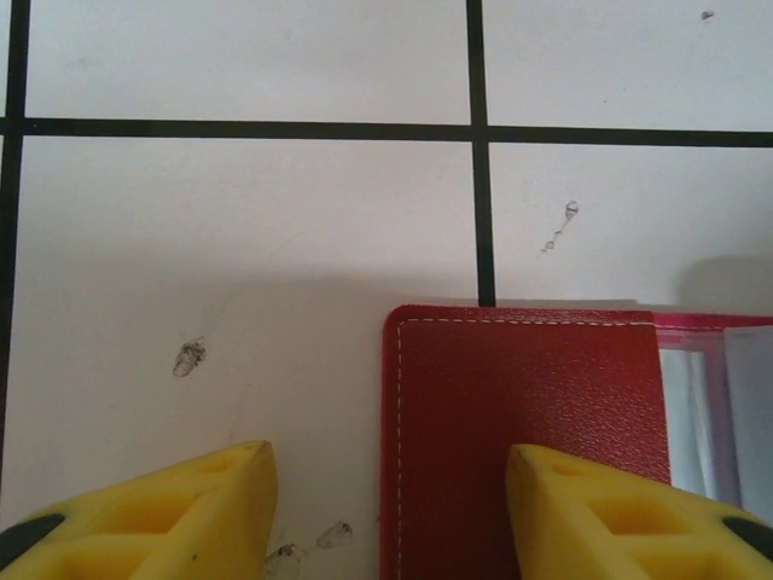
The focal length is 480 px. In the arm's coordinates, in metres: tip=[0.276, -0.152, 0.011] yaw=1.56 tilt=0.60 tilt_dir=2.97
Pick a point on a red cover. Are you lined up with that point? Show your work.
Red cover: at (481, 381)
Where the gripper would land if lowered vertically: (390, 466)
Gap right in the picture ≈ 0.019 m
Gap up in the picture ≈ 0.016 m
Picture right, in the arm's axes = (cos(yaw), sin(yaw)) = (cos(1.56), sin(1.56)) = (0.011, 1.000)
Picture up, in the arm's axes = (-sin(yaw), cos(yaw)) = (-1.000, 0.011)
Move = gap right * picture right + gap up * picture up = 0.019 * (0.011, 1.000) + 0.016 * (-1.000, 0.011) = (-0.016, 0.019) m
Goal = tip + move = (0.276, -0.152) + (-0.016, 0.019) = (0.260, -0.133) m
Length of the move = sqrt((-0.016)^2 + 0.019^2) = 0.025 m
Lined up (within 0.02 m)? 0.025 >= 0.02, so no
